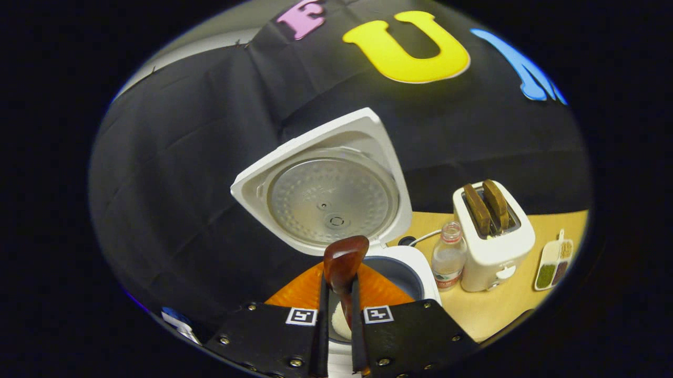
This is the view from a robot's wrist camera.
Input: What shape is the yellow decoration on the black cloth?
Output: A letter U
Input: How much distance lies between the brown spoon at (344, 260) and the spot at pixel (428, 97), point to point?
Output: 46.3 centimetres
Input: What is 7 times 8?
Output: 56
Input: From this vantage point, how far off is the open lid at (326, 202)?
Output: 21.5 centimetres
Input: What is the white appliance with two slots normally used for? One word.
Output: Toasting
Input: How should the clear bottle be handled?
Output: Grip it gently around the body and keep it upright so it doesn't get crushed or spill.
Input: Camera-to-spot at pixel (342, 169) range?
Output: 18.2 centimetres
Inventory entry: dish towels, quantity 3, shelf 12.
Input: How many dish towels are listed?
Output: 3 dish towels
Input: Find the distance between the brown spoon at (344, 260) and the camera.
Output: 9.4 centimetres
